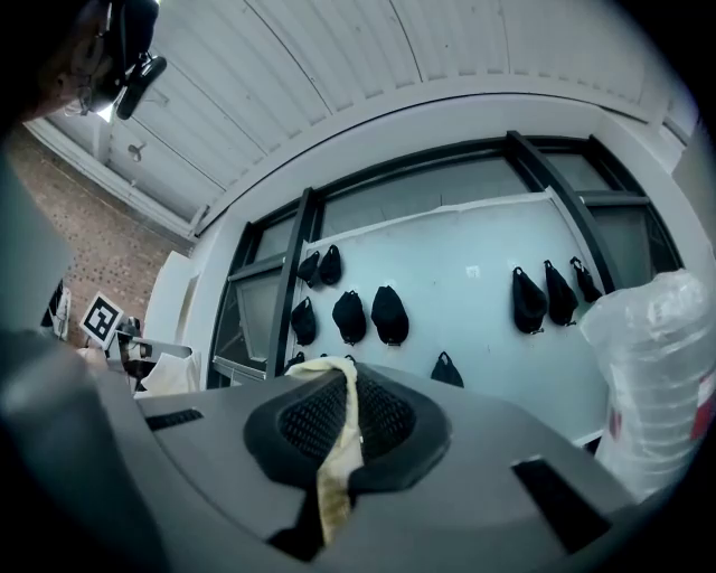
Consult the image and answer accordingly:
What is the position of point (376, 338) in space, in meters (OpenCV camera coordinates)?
(0.103, 0.272, 0.754)

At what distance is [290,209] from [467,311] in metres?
1.689

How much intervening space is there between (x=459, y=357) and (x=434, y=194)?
0.996 meters

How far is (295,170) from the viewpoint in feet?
3.980

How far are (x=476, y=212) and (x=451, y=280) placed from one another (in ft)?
1.386

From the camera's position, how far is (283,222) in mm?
1694

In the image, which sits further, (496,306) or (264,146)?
(264,146)

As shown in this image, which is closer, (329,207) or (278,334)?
(278,334)

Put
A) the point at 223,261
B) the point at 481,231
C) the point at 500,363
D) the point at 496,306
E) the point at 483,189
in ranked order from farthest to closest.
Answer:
the point at 223,261 > the point at 483,189 > the point at 481,231 > the point at 496,306 > the point at 500,363

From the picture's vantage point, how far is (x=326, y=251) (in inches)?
43.70

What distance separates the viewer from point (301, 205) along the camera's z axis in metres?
1.283

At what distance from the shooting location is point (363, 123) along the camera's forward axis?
3.084 ft

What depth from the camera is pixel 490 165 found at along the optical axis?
892mm

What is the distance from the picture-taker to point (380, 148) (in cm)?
104.2

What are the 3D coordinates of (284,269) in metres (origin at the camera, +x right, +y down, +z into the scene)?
(-0.452, -0.069, 1.054)

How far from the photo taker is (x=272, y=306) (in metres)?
1.281

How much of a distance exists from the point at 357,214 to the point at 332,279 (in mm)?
593

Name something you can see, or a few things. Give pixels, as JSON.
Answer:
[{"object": "yellow cloth", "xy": [337, 449]}]
